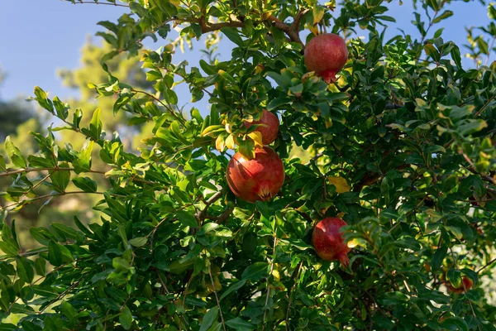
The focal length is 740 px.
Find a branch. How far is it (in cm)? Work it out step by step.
Location: (241, 24)
Opposite edges: (198, 22), (298, 33)
Apparent span = √((298 - 198)² + (33 - 22)²) = 101 px
Real span ≈ 16.3 cm
Depth = focal length × real span / apparent span = 740 × 16.3 / 101 = 119.4 cm
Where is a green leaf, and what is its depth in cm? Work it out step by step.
Location: (83, 158)
Opposite edges: (78, 173), (90, 141)
Apparent span = √((90 - 78)² + (173 - 141)²) = 34 px
Real span ≈ 5.4 cm
Depth = focal length × real span / apparent span = 740 × 5.4 / 34 = 117.5 cm
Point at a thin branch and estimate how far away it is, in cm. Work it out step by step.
Location: (291, 293)
Opposite edges: (286, 329), (300, 261)
Apparent span = √((300 - 286)² + (329 - 261)²) = 69 px
Real span ≈ 11.4 cm
Depth = focal length × real span / apparent span = 740 × 11.4 / 69 = 122.3 cm
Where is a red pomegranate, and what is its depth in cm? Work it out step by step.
Location: (255, 175)
Opposite edges: (227, 183), (283, 167)
Apparent span = √((283 - 227)² + (183 - 167)²) = 58 px
Real span ≈ 8.6 cm
Depth = focal length × real span / apparent span = 740 × 8.6 / 58 = 109.7 cm
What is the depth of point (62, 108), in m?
1.210
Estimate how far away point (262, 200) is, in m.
1.105
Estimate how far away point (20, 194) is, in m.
1.175
